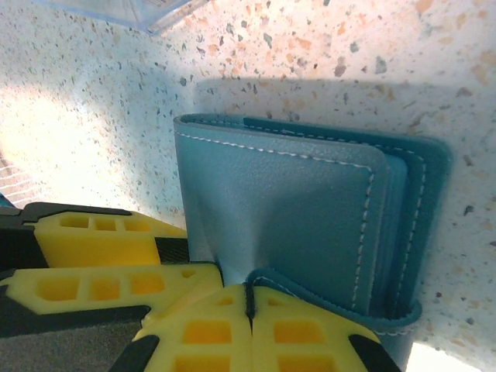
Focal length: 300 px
The distance from the fingertips to the card holder near (287, 209) is 3.3 centimetres.
